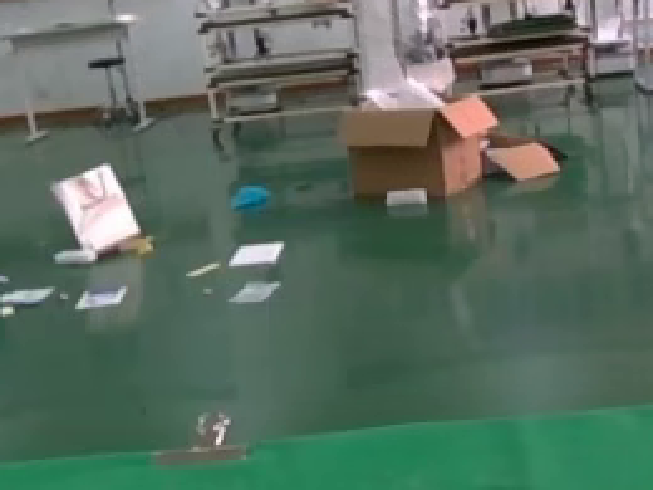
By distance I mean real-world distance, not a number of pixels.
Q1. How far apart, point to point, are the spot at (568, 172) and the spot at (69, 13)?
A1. 3.74m

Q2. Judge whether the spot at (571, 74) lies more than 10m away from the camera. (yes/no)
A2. no

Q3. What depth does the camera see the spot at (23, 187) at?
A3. 5.37m

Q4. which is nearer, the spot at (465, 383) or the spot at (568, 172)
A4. the spot at (465, 383)

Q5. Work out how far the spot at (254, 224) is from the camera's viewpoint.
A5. 4.21m

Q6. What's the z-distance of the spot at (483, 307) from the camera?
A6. 3.05m

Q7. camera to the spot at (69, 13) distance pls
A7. 6.70m

